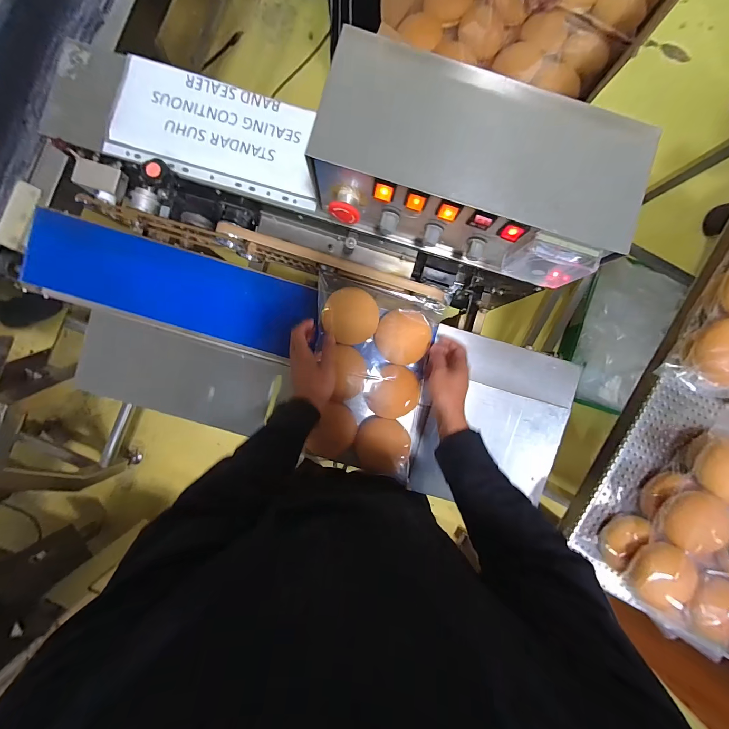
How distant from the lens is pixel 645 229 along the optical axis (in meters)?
1.687

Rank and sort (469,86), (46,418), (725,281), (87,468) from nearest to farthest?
(469,86) → (725,281) → (87,468) → (46,418)

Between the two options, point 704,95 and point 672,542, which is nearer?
point 672,542

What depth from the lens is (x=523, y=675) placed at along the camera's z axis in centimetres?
35.8

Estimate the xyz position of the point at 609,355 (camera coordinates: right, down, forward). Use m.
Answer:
(1.019, -0.038, 1.356)

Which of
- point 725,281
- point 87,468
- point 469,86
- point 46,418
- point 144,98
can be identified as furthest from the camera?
point 46,418

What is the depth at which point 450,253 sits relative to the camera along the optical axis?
1.604 ft

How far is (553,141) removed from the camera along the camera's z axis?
0.331m

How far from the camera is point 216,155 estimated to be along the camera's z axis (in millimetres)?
459

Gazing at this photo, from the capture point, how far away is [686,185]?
1.476 meters

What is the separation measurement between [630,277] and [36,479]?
2229 millimetres

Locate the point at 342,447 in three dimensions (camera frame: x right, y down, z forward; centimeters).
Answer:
(-3.9, 14.7, 58.0)

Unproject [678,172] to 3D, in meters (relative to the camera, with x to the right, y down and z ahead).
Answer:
(0.843, -0.515, 0.875)

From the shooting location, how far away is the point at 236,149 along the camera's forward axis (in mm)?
461

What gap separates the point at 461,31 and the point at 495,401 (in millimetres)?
736

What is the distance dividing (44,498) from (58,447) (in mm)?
246

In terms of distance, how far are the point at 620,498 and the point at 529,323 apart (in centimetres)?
90.8

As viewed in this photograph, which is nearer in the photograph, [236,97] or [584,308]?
[236,97]

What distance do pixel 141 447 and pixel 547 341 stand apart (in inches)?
67.83

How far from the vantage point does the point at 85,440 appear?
1396mm

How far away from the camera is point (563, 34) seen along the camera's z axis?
67.7 centimetres

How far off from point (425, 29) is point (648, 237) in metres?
1.655

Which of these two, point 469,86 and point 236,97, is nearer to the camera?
point 469,86
